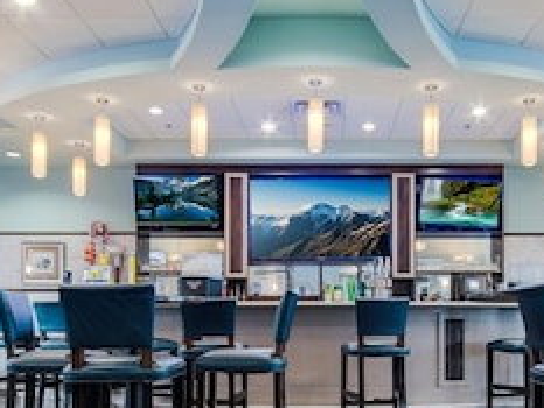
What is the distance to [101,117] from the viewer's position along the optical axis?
7.43 m

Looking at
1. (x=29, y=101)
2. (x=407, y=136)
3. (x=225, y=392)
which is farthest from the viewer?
(x=407, y=136)

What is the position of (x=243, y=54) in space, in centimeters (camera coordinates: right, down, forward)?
(-23, -132, 640)

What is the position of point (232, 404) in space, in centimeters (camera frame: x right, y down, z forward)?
(-26, 134, 417)

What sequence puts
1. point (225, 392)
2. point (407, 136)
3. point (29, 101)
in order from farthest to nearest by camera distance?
point (407, 136), point (29, 101), point (225, 392)

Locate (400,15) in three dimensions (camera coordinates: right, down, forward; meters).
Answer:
(1.01, -1.40, 5.26)

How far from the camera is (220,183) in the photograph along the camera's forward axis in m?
10.1

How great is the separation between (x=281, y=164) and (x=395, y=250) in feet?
7.03

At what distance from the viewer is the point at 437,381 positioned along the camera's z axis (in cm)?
543

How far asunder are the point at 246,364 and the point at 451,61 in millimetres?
3824

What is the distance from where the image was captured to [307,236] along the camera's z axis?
9.74m

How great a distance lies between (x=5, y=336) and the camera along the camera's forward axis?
16.7 feet

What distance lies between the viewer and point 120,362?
311 centimetres

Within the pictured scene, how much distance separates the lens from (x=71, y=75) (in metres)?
6.81

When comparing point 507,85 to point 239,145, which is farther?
point 239,145

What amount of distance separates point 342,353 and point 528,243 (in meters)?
5.78

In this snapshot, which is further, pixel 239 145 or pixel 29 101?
pixel 239 145

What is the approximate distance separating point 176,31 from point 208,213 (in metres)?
4.10

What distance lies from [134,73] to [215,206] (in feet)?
12.5

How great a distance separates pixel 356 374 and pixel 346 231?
14.3 feet

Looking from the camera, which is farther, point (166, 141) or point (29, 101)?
point (166, 141)

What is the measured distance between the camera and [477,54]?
6.28 metres

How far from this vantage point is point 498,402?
5.49 meters
